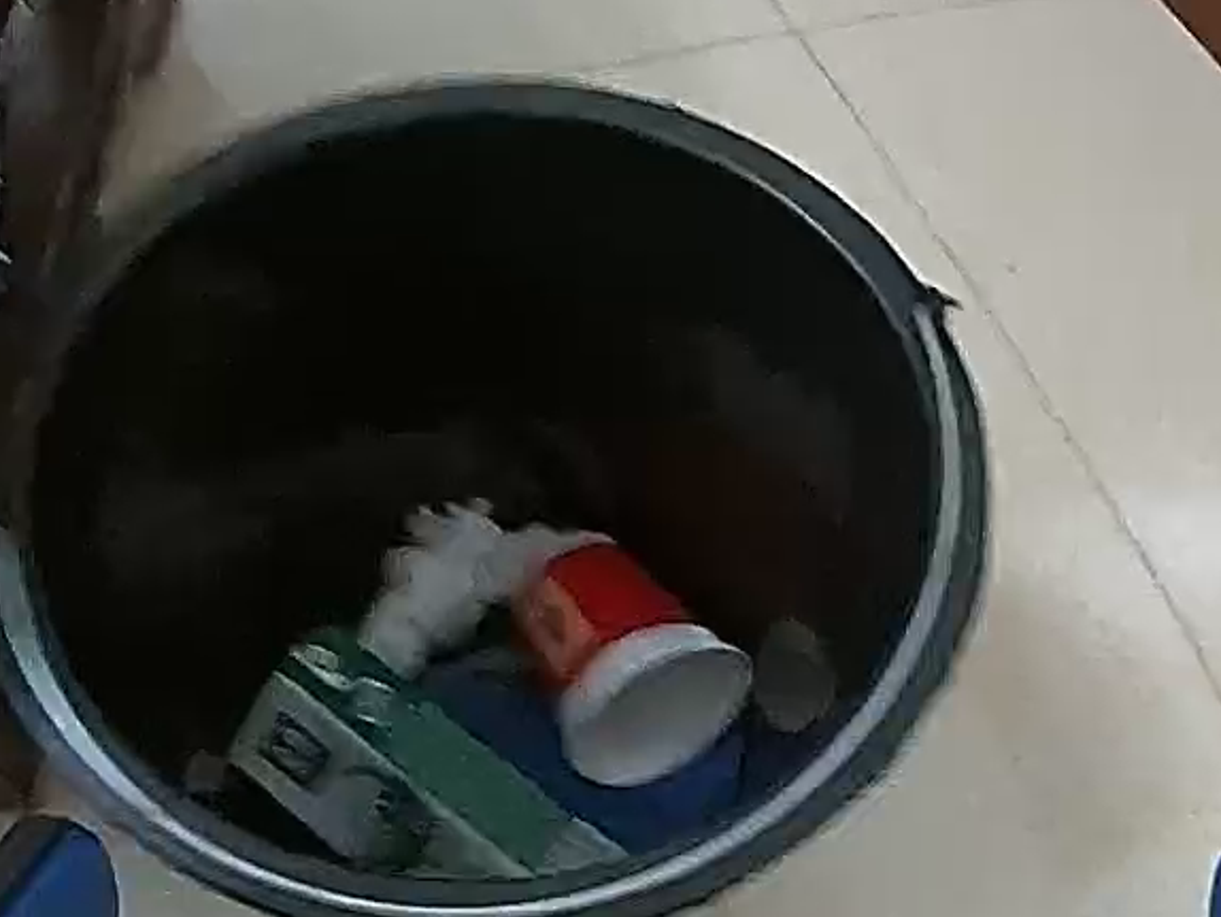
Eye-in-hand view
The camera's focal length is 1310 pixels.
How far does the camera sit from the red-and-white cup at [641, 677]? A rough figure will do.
46 centimetres
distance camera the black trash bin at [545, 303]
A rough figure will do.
43 centimetres
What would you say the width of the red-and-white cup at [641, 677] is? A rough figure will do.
6 centimetres
